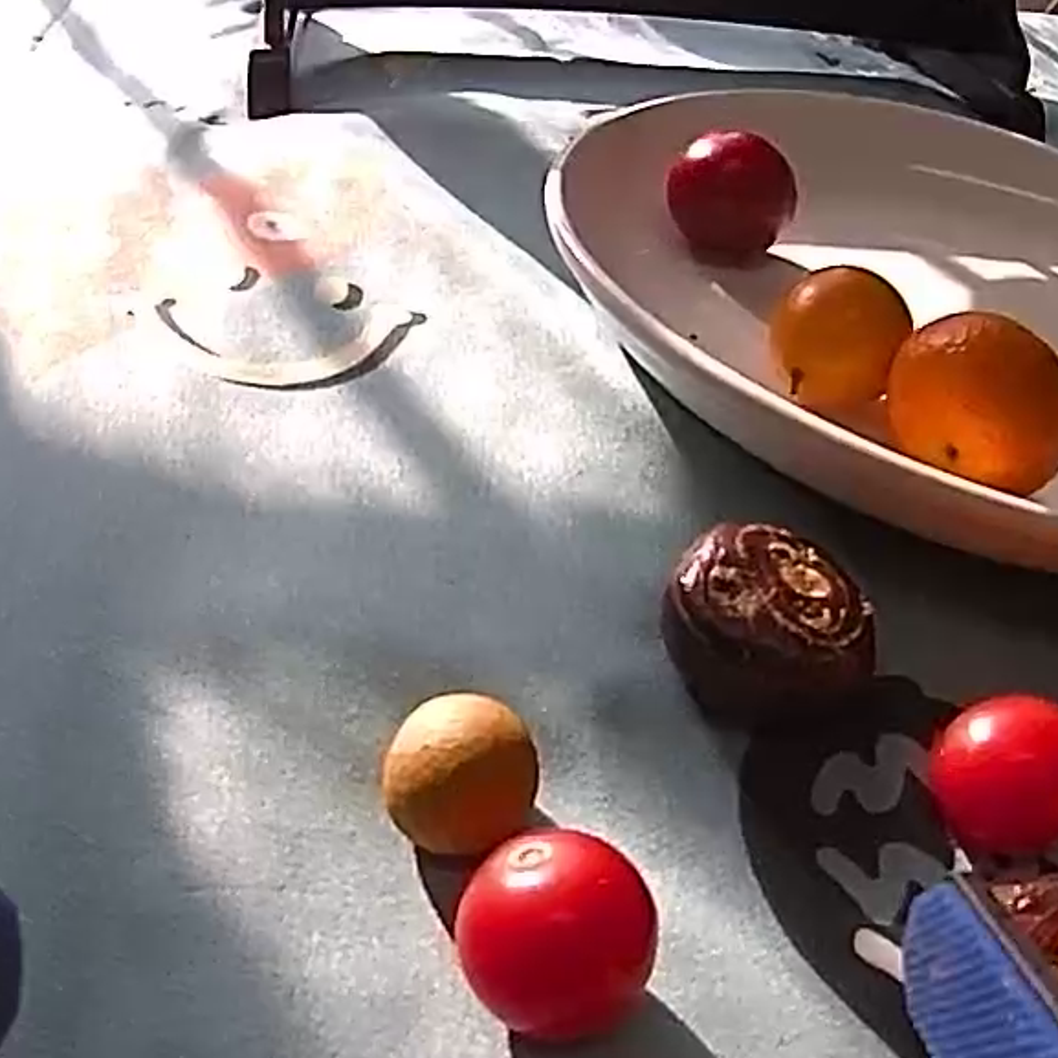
The estimated width of the red tomato at column 554, row 917 is 0.029 metres.
Out of the white plate and the red tomato at column 554, row 917, the one further from the camera is the white plate.
The orange fruit at column 983, row 404 lies at roughly 0.221 metres from the camera.
